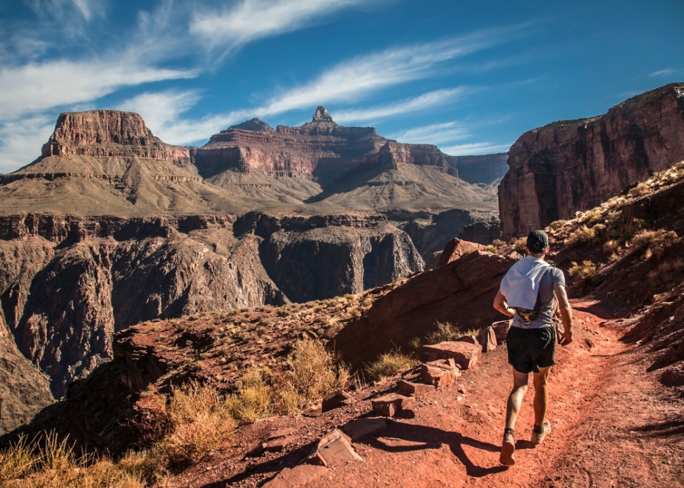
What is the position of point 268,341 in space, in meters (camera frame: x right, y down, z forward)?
(-2.87, 3.83, 17.22)

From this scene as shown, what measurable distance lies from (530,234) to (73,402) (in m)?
24.3

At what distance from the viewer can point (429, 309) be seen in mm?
12336

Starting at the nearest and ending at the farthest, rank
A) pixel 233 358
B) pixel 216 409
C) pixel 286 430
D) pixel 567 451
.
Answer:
pixel 567 451, pixel 286 430, pixel 216 409, pixel 233 358

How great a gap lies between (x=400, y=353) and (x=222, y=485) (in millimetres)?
6905

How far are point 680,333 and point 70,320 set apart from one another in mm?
86901

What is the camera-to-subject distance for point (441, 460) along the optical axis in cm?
441

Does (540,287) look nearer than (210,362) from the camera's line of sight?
Yes

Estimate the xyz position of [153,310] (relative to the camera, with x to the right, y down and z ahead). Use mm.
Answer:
(-33587, 11759, 78438)

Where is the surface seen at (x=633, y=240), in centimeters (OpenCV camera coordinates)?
(809, -8, 1223)

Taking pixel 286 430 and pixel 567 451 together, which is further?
pixel 286 430

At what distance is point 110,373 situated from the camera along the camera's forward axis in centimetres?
2256

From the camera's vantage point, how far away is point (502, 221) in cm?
6656

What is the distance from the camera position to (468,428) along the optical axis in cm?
509

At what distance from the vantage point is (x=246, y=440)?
6.28 m

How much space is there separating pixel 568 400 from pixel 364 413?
105 inches

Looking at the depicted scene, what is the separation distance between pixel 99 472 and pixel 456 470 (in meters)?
5.04

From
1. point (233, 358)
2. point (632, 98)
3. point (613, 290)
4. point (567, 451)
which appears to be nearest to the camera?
point (567, 451)

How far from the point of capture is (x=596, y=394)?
5.71 meters

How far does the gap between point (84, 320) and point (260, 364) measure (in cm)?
7477

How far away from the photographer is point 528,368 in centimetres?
489

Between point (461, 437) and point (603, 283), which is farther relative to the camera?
point (603, 283)

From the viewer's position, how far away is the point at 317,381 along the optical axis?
9.00 metres
